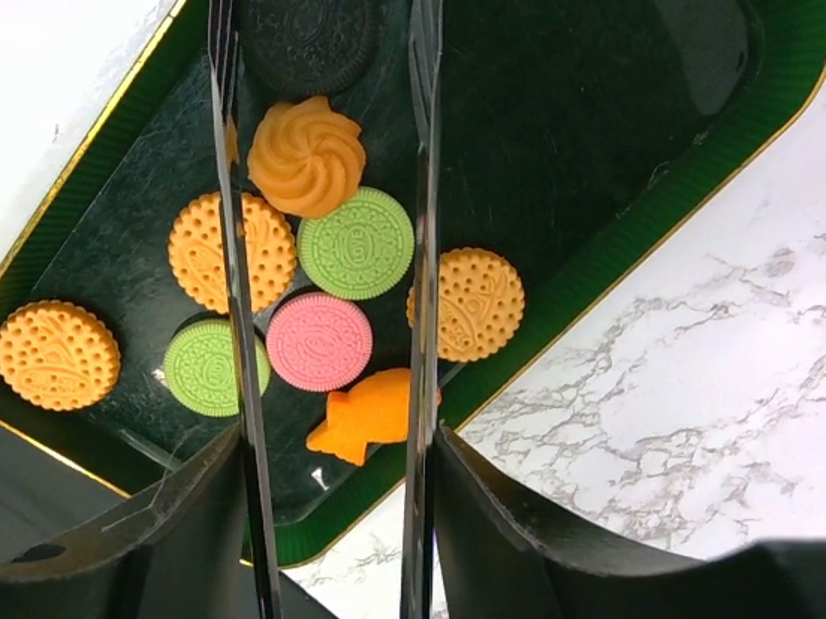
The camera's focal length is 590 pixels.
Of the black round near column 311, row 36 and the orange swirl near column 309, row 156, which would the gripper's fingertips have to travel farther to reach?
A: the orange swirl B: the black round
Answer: B
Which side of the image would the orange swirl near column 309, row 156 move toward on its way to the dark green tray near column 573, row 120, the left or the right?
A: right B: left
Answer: A
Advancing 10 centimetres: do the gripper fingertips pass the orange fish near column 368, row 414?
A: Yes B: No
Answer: A
